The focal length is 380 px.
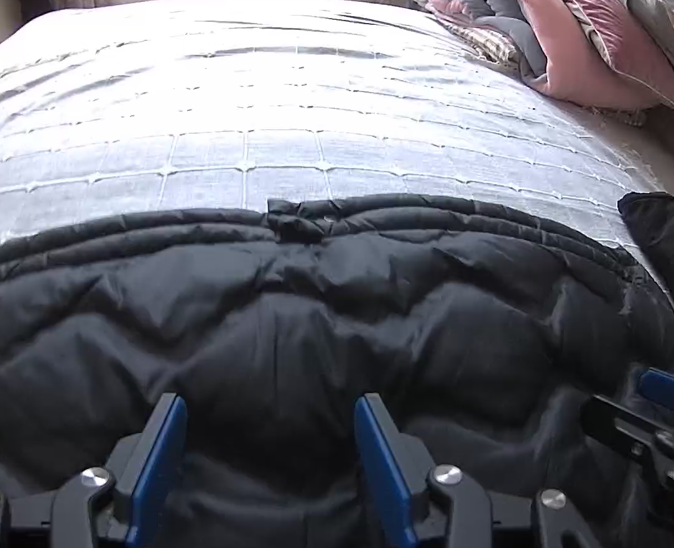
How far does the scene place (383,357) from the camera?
19.4cm

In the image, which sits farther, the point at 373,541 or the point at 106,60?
the point at 106,60

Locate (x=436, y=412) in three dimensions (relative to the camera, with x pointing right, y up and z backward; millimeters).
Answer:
(57, -73, -195)

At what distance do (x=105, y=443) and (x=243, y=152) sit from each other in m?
0.29

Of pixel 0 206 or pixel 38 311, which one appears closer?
pixel 38 311

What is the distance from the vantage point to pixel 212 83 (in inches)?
18.55

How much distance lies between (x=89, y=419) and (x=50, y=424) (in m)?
0.02

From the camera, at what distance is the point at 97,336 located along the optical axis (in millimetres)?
171

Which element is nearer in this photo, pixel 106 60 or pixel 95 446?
pixel 95 446

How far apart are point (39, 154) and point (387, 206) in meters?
0.39

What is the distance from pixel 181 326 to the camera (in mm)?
185

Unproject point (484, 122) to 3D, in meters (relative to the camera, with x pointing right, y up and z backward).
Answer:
(0.237, 0.238, -0.538)

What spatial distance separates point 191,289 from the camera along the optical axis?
19.7cm

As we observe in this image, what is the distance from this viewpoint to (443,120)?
501 millimetres

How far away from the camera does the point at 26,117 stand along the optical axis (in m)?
0.39

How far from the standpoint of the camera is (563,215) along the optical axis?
0.41m

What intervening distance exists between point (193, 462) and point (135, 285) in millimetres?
103

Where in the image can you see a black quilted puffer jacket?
(221, 351)
